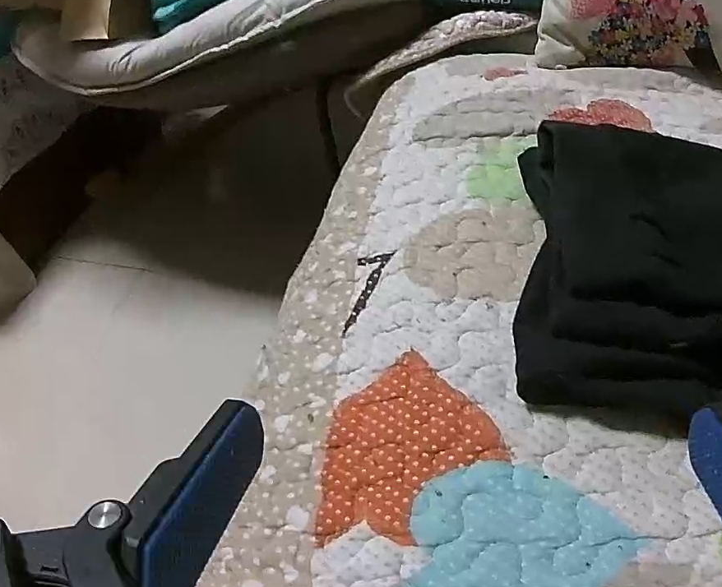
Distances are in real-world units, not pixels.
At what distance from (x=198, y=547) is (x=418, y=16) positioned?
0.600 m

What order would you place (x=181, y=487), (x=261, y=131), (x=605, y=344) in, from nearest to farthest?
(x=181, y=487)
(x=605, y=344)
(x=261, y=131)

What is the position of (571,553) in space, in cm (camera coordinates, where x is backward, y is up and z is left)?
(-16.9, -10.6, -7.7)

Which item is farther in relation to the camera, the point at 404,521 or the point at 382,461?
the point at 382,461

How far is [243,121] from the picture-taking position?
1286 millimetres

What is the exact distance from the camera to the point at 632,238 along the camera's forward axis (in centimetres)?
20.4

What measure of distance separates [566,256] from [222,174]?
1.003 m

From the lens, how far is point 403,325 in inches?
10.71

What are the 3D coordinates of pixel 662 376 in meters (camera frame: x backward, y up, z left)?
(-0.191, -0.039, -0.129)

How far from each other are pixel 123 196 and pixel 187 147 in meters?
0.219

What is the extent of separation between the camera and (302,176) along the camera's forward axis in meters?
1.043

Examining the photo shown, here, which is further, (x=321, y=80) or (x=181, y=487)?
(x=321, y=80)

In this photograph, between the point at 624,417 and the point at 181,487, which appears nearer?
the point at 181,487

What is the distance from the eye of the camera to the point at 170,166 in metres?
1.164

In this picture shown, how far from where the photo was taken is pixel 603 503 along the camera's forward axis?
0.591 feet

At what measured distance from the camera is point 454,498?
198mm

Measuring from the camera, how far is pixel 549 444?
204 mm

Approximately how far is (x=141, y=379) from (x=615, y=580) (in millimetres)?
719

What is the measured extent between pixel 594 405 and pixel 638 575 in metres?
0.081

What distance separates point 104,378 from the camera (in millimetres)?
739

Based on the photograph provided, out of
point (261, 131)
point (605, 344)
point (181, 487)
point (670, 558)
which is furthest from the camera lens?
point (261, 131)

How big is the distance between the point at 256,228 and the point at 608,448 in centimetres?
82.4

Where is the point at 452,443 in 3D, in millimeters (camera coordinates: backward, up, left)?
(-217, -67, -39)
